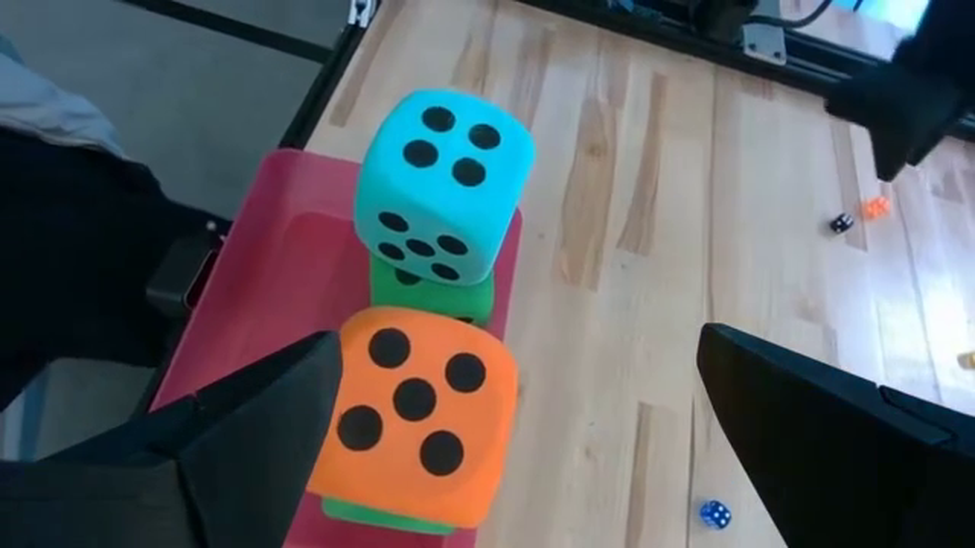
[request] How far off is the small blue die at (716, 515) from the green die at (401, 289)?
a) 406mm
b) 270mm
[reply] b
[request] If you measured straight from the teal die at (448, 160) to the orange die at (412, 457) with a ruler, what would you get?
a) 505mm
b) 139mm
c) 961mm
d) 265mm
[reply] b
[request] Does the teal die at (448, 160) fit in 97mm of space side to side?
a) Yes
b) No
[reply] a
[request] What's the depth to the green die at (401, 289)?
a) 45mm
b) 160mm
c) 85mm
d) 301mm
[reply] d
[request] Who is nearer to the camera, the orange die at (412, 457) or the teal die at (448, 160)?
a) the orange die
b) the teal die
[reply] a
